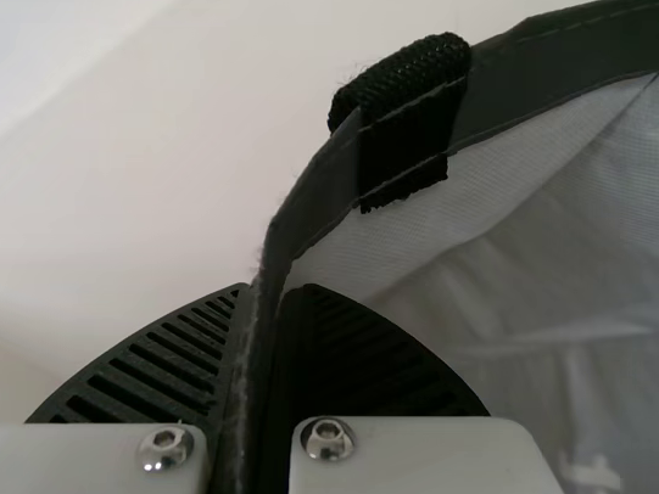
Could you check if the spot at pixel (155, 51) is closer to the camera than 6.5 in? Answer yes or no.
No.

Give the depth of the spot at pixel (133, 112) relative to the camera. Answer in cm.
About 40.3 cm.

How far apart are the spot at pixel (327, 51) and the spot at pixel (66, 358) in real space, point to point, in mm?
About 559 mm.

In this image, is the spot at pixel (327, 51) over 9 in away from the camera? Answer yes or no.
Yes.

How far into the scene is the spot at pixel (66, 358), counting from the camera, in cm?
About 64.9 cm.

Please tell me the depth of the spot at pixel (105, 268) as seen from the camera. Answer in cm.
About 52.9 cm.

